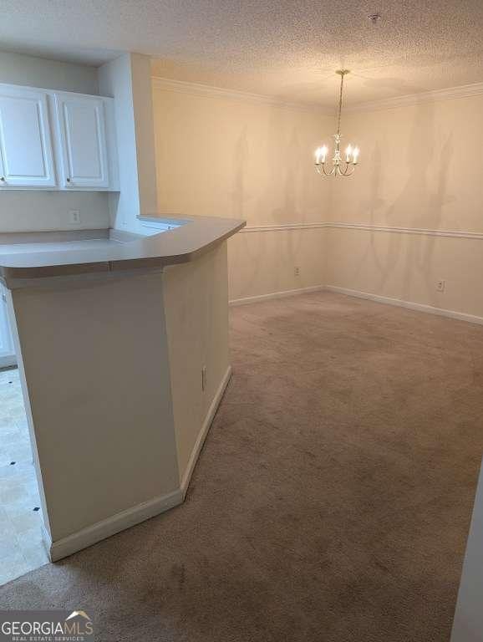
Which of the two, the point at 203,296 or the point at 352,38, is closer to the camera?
the point at 203,296

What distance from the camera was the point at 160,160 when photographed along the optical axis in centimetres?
439

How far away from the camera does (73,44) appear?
10.2 feet

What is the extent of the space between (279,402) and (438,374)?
1367 millimetres

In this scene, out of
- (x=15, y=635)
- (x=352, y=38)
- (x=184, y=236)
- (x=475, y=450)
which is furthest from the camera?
(x=352, y=38)

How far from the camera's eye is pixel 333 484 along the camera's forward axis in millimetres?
2098

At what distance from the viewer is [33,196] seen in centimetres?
365

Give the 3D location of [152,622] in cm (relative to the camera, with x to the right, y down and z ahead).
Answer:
(-29, 98, 141)

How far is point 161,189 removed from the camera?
4.49 metres

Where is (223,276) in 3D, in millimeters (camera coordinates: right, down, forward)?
(-124, -309, 2992)

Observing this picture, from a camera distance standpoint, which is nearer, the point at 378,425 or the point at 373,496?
the point at 373,496

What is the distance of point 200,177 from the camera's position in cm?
471

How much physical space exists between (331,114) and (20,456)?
17.6ft

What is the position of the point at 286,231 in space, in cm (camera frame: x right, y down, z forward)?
(58, -116, 565)

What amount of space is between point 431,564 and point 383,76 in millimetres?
3967

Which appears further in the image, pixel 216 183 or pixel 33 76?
pixel 216 183

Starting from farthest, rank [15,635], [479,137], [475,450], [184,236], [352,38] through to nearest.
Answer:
[479,137] > [352,38] > [475,450] > [184,236] > [15,635]

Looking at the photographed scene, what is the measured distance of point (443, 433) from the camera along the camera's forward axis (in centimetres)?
254

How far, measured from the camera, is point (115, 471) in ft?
5.66

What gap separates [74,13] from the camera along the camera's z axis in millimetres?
2547

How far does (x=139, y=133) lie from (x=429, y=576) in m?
3.46

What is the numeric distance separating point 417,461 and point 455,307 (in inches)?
122

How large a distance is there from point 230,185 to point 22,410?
130 inches
